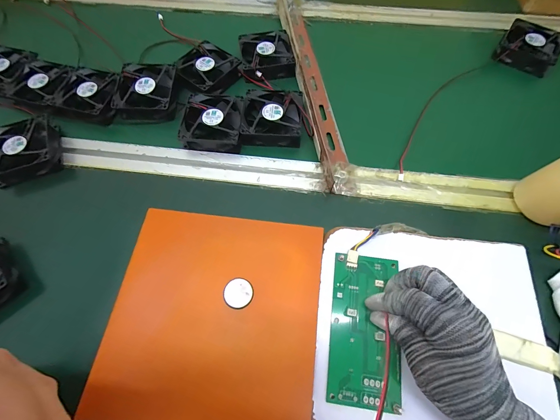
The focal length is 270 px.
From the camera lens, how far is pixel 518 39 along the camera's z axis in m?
0.421

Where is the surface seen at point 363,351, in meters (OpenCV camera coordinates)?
(0.077, 0.132, 0.253)

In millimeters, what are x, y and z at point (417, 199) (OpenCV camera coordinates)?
(169, -13, 337)

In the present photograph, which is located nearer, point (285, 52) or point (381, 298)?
point (381, 298)

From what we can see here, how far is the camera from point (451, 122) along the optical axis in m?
0.499

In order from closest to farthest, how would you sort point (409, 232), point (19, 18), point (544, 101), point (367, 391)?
point (367, 391) < point (409, 232) < point (544, 101) < point (19, 18)

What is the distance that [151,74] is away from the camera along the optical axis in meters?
0.396

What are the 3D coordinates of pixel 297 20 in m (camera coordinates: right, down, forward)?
(0.031, -0.331, 0.476)

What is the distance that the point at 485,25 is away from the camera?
455mm

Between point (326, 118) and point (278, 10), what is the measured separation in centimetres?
24.8

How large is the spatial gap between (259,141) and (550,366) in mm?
381

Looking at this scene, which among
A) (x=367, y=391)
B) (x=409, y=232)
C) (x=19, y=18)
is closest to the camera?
(x=367, y=391)

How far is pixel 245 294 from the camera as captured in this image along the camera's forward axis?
27.2 centimetres

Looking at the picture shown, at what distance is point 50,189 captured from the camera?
0.378 m

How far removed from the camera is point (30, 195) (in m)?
0.375

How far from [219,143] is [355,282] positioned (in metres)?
0.237

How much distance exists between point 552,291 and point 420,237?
14.0cm

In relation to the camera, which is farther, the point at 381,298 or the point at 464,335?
the point at 381,298

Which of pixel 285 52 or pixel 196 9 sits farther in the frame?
pixel 196 9

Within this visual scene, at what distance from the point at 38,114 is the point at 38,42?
28.3 cm

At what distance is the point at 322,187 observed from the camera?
34.4 centimetres

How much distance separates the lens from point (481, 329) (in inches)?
7.59

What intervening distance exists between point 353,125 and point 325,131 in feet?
0.702
